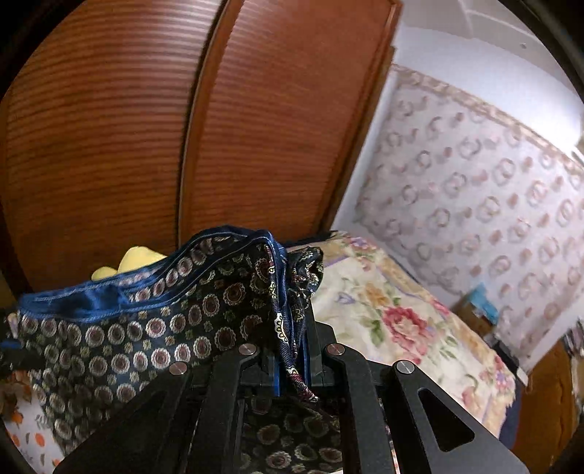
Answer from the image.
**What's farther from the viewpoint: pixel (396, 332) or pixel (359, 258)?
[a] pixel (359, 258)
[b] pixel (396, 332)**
[a]

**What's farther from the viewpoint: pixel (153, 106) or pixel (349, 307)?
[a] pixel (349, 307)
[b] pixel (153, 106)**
[a]

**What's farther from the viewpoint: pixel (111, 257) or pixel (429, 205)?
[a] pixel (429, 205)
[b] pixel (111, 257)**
[a]

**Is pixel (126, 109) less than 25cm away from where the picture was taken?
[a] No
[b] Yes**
[a]

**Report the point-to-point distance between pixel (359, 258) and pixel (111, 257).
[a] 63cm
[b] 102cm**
[b]

